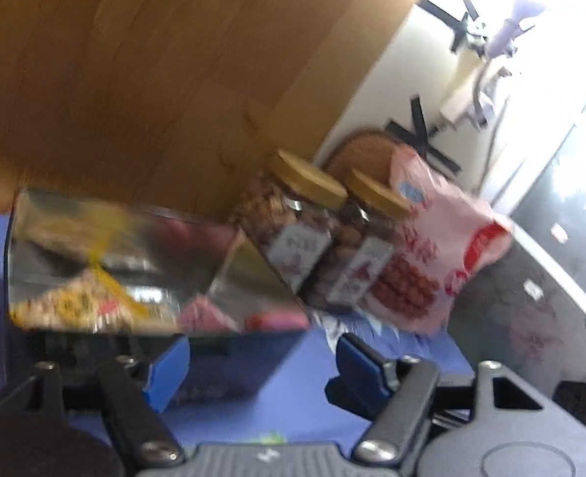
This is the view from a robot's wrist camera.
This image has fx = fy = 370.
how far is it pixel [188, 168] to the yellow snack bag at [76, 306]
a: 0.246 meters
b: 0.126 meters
a
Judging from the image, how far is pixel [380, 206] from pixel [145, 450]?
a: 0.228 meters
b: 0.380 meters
b
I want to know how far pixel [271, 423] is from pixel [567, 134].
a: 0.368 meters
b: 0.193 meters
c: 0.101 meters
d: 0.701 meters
d
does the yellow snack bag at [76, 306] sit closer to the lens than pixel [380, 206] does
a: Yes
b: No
a
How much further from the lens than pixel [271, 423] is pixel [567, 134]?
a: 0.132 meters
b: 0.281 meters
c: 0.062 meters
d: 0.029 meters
b
